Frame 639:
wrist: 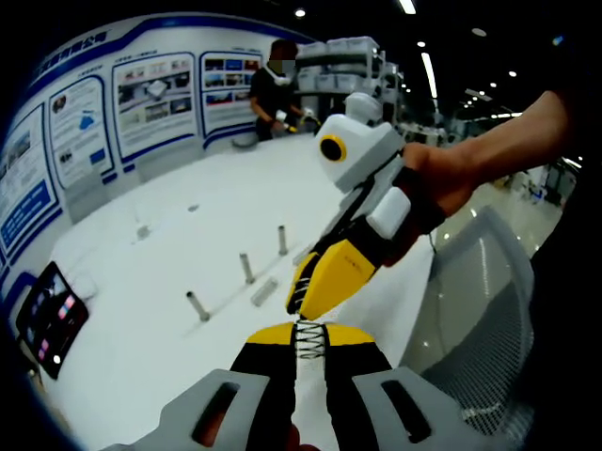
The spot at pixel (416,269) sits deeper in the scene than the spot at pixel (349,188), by 0.5 ft.
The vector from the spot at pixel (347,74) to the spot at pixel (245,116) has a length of 4.7 ft.
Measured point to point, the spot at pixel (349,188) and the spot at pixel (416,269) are 0.8 ft apart.
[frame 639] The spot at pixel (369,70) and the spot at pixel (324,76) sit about 2.4 ft from each other.
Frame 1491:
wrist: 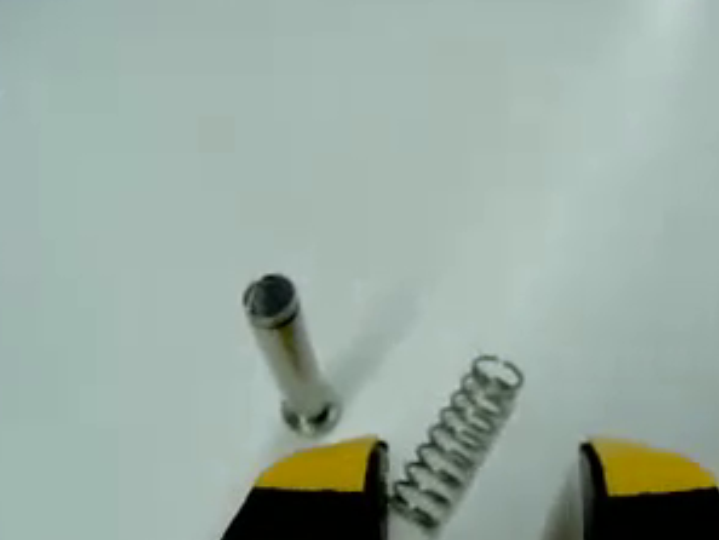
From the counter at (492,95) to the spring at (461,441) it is 0.6 ft.
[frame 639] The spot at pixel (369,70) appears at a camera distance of 5.1 ft.
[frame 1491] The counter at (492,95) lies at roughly 0.8 ft from the camera.
